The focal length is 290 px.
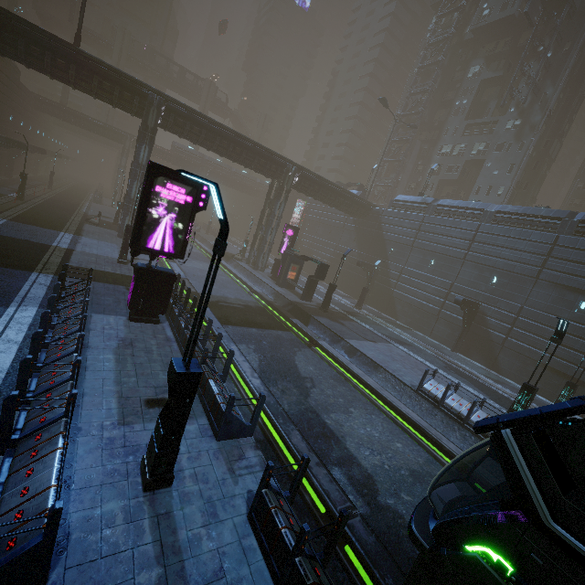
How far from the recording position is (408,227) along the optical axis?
3362 cm

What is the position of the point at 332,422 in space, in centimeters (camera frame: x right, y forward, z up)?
(157, 1153, -514)

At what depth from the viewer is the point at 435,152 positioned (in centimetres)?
4838

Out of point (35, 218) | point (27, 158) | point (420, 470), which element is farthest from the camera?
point (27, 158)

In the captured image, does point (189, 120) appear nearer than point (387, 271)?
Yes

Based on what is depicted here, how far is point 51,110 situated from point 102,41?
21.0 m

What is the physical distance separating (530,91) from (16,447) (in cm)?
5466

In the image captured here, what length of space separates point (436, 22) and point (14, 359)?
70530mm

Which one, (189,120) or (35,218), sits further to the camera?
(189,120)

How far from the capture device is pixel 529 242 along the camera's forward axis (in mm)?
24078

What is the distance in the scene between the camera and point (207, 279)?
16.6ft

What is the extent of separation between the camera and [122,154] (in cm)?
5172

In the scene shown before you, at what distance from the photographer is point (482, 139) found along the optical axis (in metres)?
42.6

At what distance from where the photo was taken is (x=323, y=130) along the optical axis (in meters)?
75.3

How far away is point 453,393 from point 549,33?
2055 inches

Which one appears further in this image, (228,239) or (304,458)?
(228,239)

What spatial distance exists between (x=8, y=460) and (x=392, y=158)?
200 ft

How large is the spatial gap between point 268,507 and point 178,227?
32.1ft

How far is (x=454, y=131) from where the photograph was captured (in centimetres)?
4641

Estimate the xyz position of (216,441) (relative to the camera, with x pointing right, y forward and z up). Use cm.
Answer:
(-187, 717, -364)

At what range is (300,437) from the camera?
351 inches

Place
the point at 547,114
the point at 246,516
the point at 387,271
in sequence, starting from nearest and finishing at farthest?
the point at 246,516 < the point at 387,271 < the point at 547,114

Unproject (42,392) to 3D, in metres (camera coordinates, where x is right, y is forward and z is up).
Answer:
(-5.31, 6.21, -2.12)
